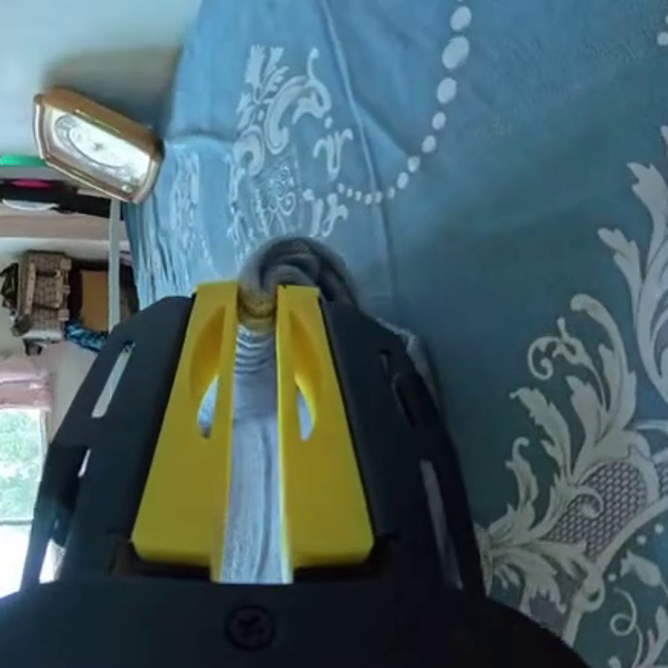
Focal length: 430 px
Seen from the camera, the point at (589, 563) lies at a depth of 0.176 metres.
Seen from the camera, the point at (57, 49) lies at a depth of 0.737 metres.
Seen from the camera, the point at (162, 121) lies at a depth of 1.018 metres.
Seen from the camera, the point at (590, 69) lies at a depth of 0.163 metres.
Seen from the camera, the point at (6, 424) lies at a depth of 3.103 metres.
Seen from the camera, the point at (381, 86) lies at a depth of 0.300 metres.
